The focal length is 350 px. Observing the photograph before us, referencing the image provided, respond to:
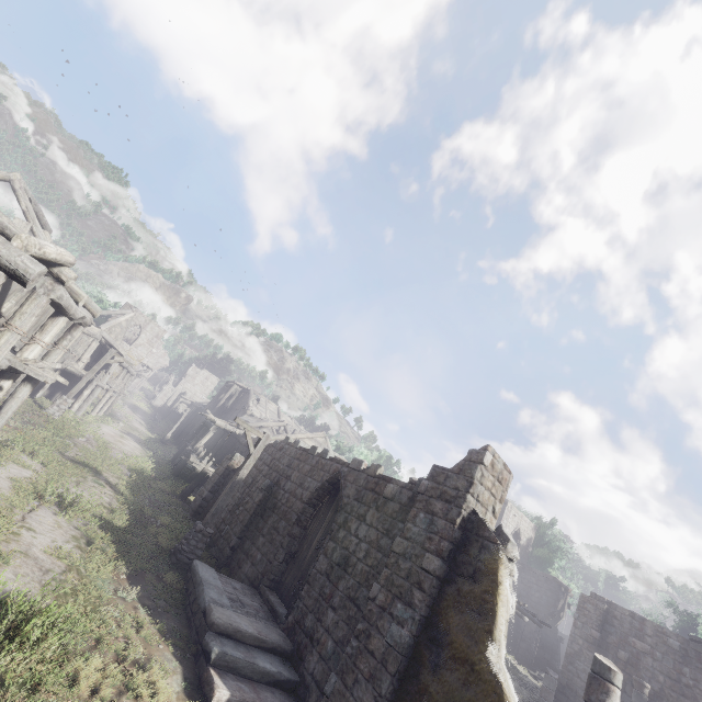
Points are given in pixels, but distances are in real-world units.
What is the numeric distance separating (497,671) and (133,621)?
23.2 feet

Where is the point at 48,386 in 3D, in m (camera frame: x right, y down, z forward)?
(-20.29, 2.39, 23.56)

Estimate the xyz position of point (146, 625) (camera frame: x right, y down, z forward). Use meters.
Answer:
(-4.22, 5.67, 7.24)

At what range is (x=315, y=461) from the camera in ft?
43.8

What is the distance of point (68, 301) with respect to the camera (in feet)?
33.6

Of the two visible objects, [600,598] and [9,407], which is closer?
[9,407]

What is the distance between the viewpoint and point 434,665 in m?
6.30

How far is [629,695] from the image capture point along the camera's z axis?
1731 centimetres

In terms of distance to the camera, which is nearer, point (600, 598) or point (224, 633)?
point (224, 633)

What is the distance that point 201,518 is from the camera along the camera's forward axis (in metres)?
17.3

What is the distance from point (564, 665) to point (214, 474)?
22.0 metres

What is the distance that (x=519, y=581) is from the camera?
1167 inches

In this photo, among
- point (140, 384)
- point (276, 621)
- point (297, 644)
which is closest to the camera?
point (297, 644)

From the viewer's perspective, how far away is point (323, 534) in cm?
1107

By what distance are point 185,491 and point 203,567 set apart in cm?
1115

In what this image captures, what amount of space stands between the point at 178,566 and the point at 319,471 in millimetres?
5168

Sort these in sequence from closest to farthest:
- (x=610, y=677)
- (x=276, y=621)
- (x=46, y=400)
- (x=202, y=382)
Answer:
(x=610, y=677), (x=276, y=621), (x=46, y=400), (x=202, y=382)

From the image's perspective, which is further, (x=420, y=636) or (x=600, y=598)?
(x=600, y=598)

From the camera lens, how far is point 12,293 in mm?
12094

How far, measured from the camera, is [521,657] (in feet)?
86.6

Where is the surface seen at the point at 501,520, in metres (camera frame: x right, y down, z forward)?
(14.13, 15.87, 32.88)

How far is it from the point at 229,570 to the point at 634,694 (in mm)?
18349

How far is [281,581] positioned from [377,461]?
96.3ft
